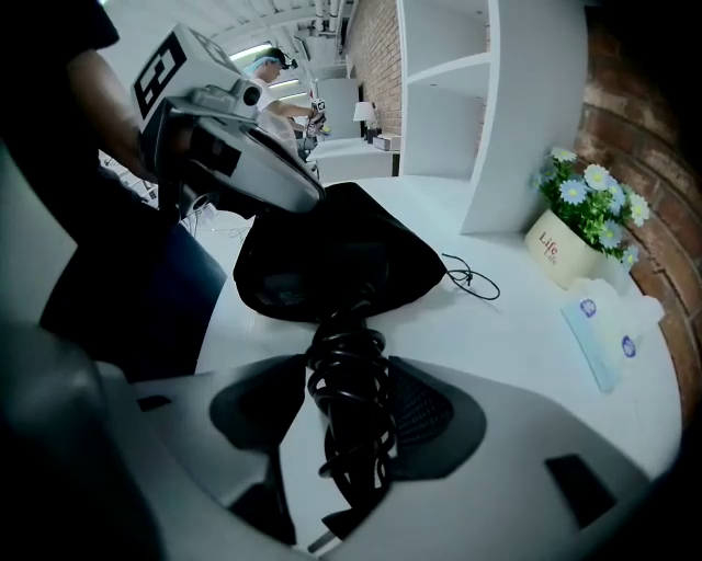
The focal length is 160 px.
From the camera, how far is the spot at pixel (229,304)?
18.5 centimeters

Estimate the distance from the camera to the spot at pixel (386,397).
8.9 centimeters

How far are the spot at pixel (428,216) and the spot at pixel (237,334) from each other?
33.9 centimeters

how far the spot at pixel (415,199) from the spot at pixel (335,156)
80.2 centimeters

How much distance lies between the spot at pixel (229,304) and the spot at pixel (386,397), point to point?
20.7 centimeters

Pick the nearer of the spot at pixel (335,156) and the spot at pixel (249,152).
The spot at pixel (249,152)

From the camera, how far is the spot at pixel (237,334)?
15.7 centimeters

